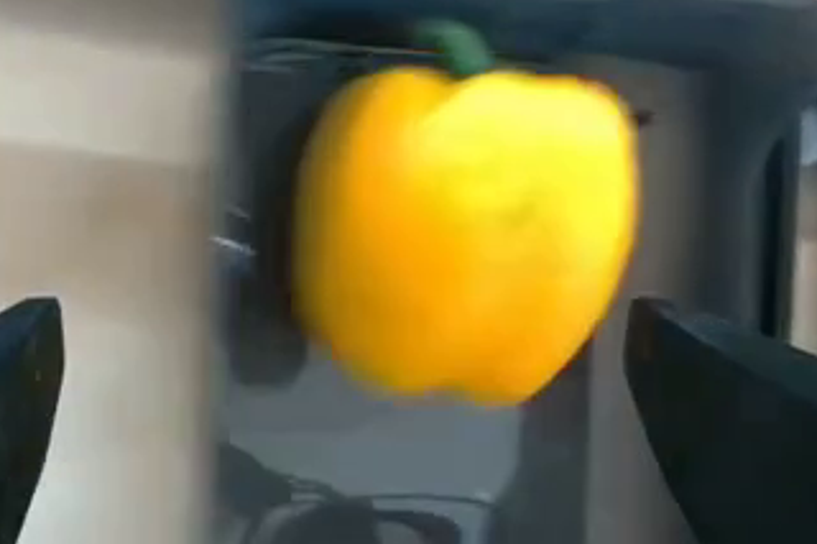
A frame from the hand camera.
How far am I from the glossy yellow toy pepper seen at x=463, y=220, measured at the fingertips (inches)?
2.6
